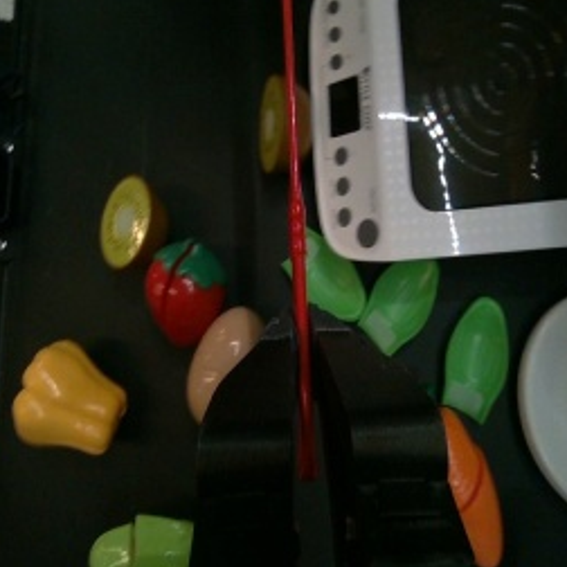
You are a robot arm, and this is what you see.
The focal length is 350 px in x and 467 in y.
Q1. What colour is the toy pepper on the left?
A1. The toy pepper is yellow.

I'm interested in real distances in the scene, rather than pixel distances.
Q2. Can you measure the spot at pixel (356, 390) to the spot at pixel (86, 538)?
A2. The segment joining the spot at pixel (356, 390) and the spot at pixel (86, 538) has a length of 242 millimeters.

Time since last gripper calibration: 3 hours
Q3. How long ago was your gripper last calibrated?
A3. My gripper was last calibrated 3 hours ago.

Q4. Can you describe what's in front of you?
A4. A black gripper holding a thin red object is above a dark surface scattered with toy fruit and vegetables, with a white toy cooktop and part of a white plate on the right.

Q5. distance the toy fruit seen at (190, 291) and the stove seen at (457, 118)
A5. The distance from the toy fruit seen at (190, 291) to the stove seen at (457, 118) is 178 millimeters.

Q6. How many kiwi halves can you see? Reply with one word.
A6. Two

